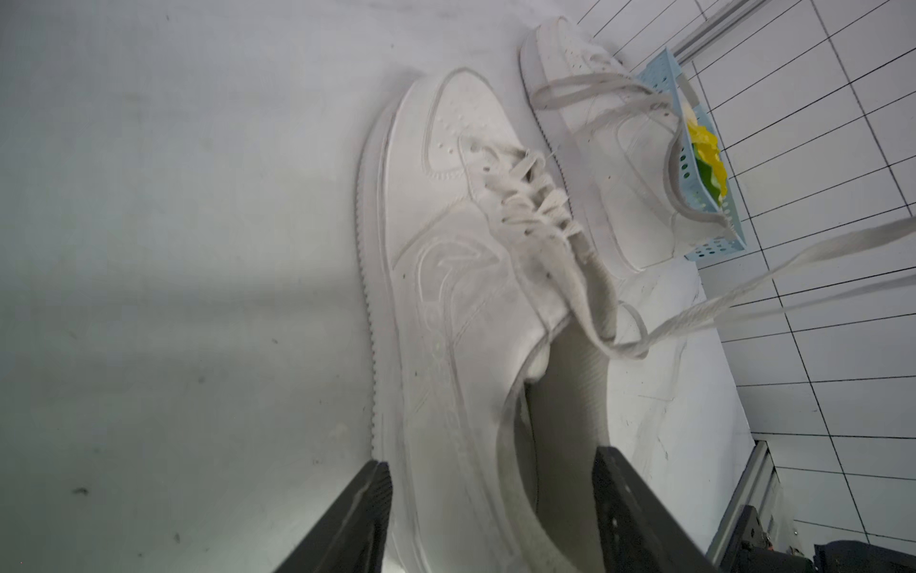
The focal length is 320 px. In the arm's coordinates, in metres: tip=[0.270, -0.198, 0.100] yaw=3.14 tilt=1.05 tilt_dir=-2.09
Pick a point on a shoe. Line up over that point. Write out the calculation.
Shoe: at (612, 126)
Spot straight below the gripper: (360, 454)
Error right in the image ≈ 0.170 m
Error up in the image ≈ 0.250 m
Image right, in the arm's axes = (cos(yaw), sin(yaw)) = (cos(3.14), sin(3.14)) = (-1.000, 0.002)
Image up, in the arm's axes = (-sin(yaw), cos(yaw)) = (-0.002, -1.000)
Move = error right * image right + error up * image up = 0.170 * (-1.000, 0.002) + 0.250 * (-0.002, -1.000) = (-0.171, -0.250) m
Goal = tip + move = (0.270, -0.198) + (-0.171, -0.250) = (0.099, -0.448) m
Distance to move = sqrt((-0.171)^2 + (-0.250)^2) = 0.303 m
Lined up to begin with (within 0.02 m)? 0.303 >= 0.02, so no
